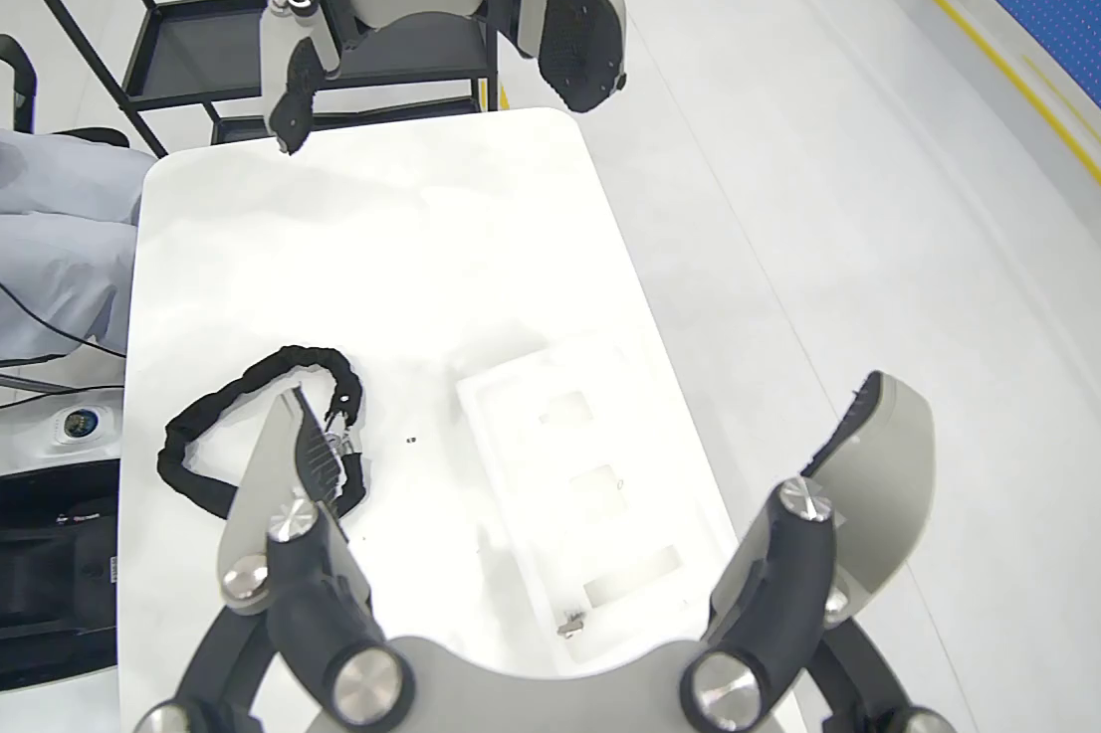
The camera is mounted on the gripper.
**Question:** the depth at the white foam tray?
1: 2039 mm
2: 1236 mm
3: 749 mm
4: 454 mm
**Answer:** 4

